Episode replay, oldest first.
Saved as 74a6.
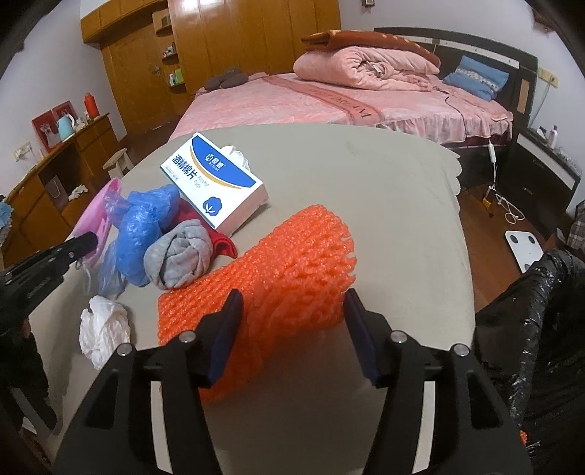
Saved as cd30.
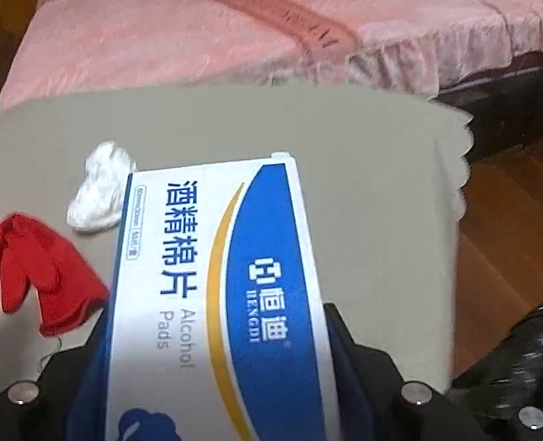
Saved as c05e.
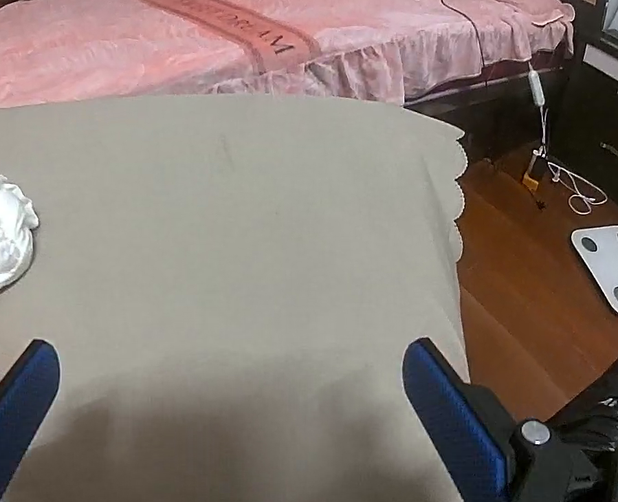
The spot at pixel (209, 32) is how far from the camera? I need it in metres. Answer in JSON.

{"answer_m": 0.673}

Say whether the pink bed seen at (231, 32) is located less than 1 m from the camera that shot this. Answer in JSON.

{"answer": true}

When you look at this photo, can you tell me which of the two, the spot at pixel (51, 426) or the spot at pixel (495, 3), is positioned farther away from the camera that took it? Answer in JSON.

{"answer": "spot at pixel (495, 3)"}

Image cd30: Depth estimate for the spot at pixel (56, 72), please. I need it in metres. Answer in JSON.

{"answer_m": 0.705}

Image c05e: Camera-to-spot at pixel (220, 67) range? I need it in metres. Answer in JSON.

{"answer_m": 0.609}

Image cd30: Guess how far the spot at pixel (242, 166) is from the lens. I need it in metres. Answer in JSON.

{"answer_m": 0.126}

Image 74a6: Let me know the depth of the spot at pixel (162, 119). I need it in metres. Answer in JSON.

{"answer_m": 2.709}

